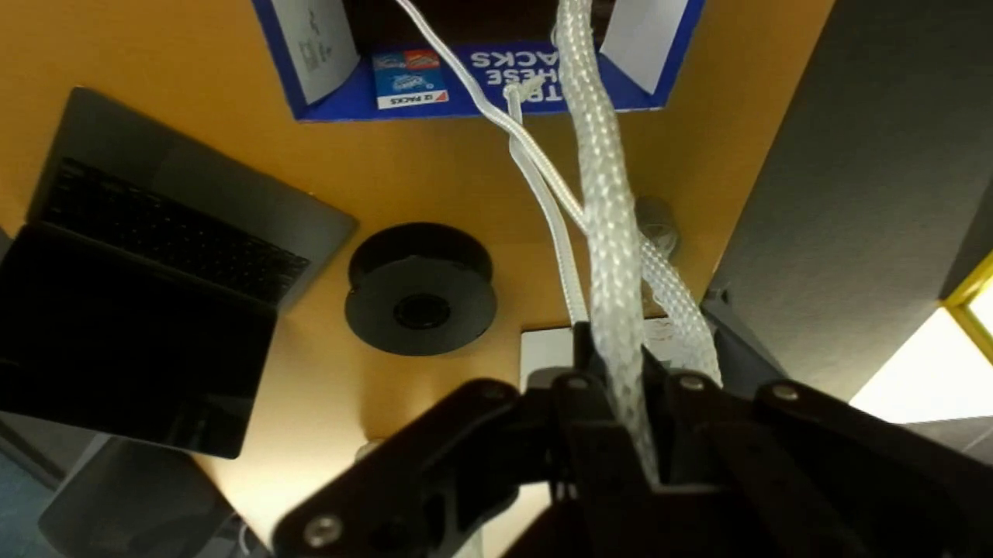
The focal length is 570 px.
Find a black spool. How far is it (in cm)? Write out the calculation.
Position in the image: (422, 297)
Edges: (351, 289), (492, 289)
Size in pixels = 492 - 351 = 141 px
Physical size ≈ 17.5 cm
Depth = focal length * physical size / size in pixels = 570 * 17.5 / 141 = 70.7 cm
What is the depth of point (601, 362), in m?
0.147
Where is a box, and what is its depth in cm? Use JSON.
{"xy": [329, 36], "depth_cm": 35.7}
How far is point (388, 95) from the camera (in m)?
0.372
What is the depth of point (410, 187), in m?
0.681
